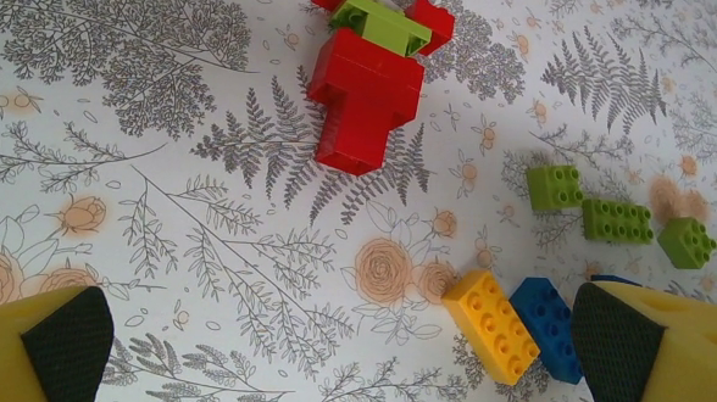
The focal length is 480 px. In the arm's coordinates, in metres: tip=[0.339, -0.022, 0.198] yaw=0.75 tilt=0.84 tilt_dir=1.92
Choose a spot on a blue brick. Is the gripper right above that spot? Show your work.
Blue brick: pixel (537, 301)
Where the gripper would land: (202, 292)
Offset right in the image: about 0.218 m
Offset up in the image: about -0.010 m
Image right, in the arm's axes = (cos(yaw), sin(yaw)) = (cos(0.75), sin(0.75)) = (0.732, 0.682)
Image up, in the arm's axes = (-sin(yaw), cos(yaw)) = (-0.682, 0.732)
Move = offset right * image right + offset up * image up = 0.218 * (0.732, 0.682) + (-0.010) * (-0.682, 0.732) = (0.166, 0.141) m
Goal = tip + move = (0.339, -0.022) + (0.166, 0.141) = (0.505, 0.119) m
Distance to move = sqrt(0.166^2 + 0.141^2) = 0.218 m
Lined up (within 0.02 m)? 0.218 >= 0.02, so no
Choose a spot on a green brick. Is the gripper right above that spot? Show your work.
Green brick: pixel (552, 185)
Where the gripper would land: (202, 292)
Offset right in the image: about 0.242 m
Offset up in the image: about 0.069 m
Image right, in the arm's axes = (cos(yaw), sin(yaw)) = (cos(0.75), sin(0.75)) = (0.732, 0.682)
Image up, in the arm's axes = (-sin(yaw), cos(yaw)) = (-0.682, 0.732)
Move = offset right * image right + offset up * image up = 0.242 * (0.732, 0.682) + 0.069 * (-0.682, 0.732) = (0.130, 0.216) m
Goal = tip + move = (0.339, -0.022) + (0.130, 0.216) = (0.469, 0.194) m
Distance to move = sqrt(0.130^2 + 0.216^2) = 0.252 m
Lined up (within 0.02 m)? 0.252 >= 0.02, so no
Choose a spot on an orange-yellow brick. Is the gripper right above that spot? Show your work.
Orange-yellow brick: pixel (477, 302)
Where the gripper would land: (202, 292)
Offset right in the image: about 0.167 m
Offset up in the image: about -0.009 m
Image right, in the arm's axes = (cos(yaw), sin(yaw)) = (cos(0.75), sin(0.75)) = (0.732, 0.682)
Image up, in the arm's axes = (-sin(yaw), cos(yaw)) = (-0.682, 0.732)
Move = offset right * image right + offset up * image up = 0.167 * (0.732, 0.682) + (-0.009) * (-0.682, 0.732) = (0.128, 0.107) m
Goal = tip + move = (0.339, -0.022) + (0.128, 0.107) = (0.467, 0.085) m
Distance to move = sqrt(0.128^2 + 0.107^2) = 0.167 m
Lined up (within 0.02 m)? 0.167 >= 0.02, so no
